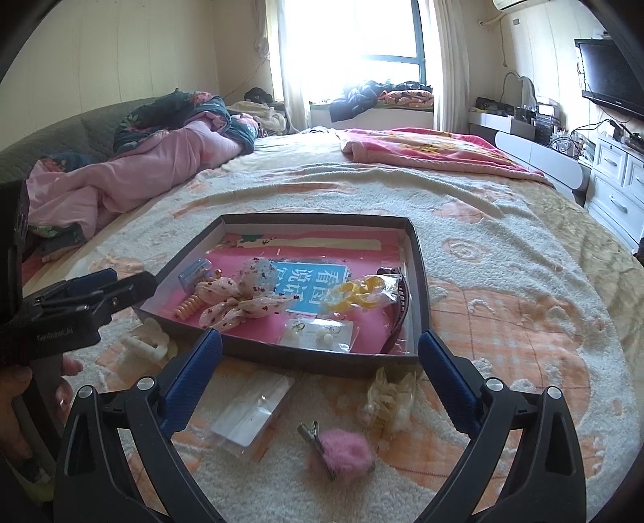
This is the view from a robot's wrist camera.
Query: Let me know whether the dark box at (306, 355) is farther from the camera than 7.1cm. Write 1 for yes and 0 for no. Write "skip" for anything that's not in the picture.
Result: 1
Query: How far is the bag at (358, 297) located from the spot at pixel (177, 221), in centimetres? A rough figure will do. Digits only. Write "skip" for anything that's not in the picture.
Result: 48
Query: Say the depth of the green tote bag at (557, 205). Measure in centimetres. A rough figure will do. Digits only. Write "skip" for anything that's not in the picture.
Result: skip
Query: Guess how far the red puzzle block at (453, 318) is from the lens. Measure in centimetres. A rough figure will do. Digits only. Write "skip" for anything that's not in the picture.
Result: skip
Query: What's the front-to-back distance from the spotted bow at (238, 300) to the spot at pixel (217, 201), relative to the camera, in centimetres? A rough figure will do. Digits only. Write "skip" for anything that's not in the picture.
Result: 31
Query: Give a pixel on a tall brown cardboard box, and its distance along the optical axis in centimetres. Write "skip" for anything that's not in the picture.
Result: skip
